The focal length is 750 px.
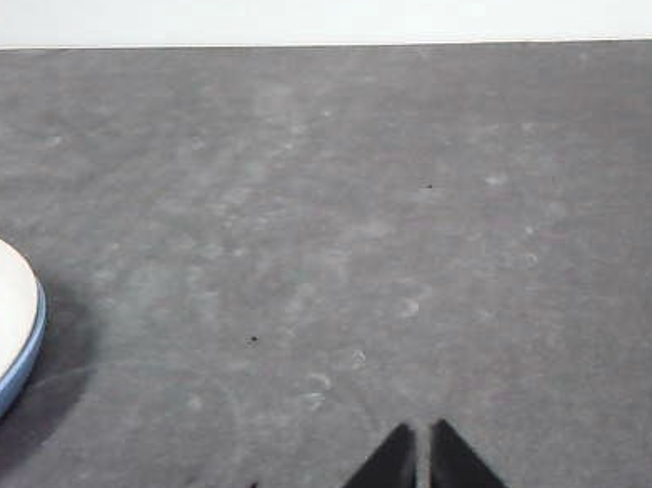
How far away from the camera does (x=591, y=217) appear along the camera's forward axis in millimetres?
402

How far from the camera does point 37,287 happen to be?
0.353 meters

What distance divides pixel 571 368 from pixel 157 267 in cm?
22.5

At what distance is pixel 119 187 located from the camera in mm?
510

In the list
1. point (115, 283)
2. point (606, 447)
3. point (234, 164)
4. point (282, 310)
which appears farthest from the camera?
point (234, 164)

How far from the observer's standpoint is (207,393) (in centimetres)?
32.1

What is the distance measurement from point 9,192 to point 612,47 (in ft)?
1.610

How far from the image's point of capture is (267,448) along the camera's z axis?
0.288 metres

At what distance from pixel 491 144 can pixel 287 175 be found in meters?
0.138

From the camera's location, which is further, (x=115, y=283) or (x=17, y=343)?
(x=115, y=283)

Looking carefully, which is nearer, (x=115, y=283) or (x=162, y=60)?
(x=115, y=283)

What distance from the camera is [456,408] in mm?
292

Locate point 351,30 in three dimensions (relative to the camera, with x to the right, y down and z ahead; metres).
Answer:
(0.024, -0.201, 0.717)

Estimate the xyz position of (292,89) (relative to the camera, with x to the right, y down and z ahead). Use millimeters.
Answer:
(-27, -128, 635)

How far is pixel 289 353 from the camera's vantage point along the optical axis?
0.336 m

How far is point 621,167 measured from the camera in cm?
44.9

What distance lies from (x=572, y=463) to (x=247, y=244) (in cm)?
22.6

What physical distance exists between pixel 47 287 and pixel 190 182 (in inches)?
4.88

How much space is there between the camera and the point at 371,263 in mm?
390

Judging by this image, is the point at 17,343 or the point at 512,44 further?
the point at 512,44

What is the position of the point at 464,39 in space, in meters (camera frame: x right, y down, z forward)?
(0.128, -0.190, 0.693)

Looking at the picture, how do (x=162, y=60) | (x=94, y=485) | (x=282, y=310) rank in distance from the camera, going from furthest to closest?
(x=162, y=60), (x=282, y=310), (x=94, y=485)

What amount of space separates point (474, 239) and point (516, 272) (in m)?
0.039
